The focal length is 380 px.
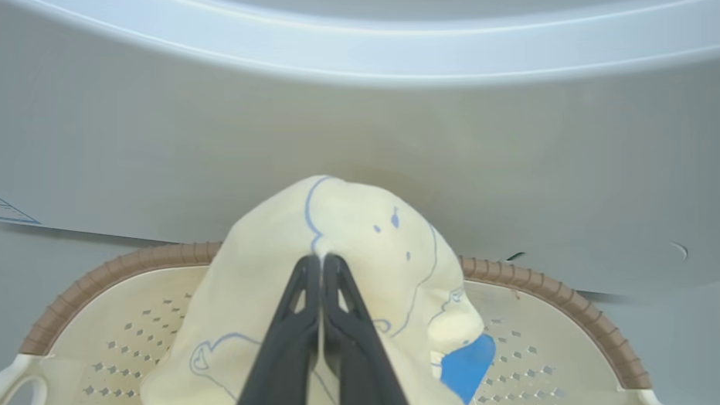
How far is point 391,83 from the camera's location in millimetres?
136

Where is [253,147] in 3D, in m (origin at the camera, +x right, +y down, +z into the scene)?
(-0.047, -0.024, 0.166)

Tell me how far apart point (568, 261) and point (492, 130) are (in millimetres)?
149

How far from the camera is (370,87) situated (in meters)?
0.137

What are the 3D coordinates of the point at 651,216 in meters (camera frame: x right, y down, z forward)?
(0.143, 0.007, 0.198)

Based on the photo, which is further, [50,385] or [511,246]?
[511,246]

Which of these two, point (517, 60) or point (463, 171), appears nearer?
point (517, 60)

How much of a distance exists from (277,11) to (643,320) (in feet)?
1.363

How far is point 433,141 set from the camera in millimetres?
157

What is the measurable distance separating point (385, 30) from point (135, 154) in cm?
13.1

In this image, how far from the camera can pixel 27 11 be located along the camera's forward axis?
108 millimetres

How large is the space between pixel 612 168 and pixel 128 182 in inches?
9.25

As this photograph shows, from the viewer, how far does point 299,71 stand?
0.132 metres

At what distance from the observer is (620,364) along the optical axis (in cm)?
18.0

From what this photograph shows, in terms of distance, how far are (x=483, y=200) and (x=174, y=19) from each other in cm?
15.5

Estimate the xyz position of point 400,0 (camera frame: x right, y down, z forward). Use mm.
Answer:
(12, -63, 121)

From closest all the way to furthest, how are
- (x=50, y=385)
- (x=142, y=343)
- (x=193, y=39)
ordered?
(x=193, y=39)
(x=50, y=385)
(x=142, y=343)

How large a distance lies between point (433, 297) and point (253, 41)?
0.110m

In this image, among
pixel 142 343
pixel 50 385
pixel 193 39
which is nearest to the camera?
pixel 193 39

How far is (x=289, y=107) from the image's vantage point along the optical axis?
14.3 centimetres

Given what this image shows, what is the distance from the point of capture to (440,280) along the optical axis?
0.465ft

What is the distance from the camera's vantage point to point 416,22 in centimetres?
12.7
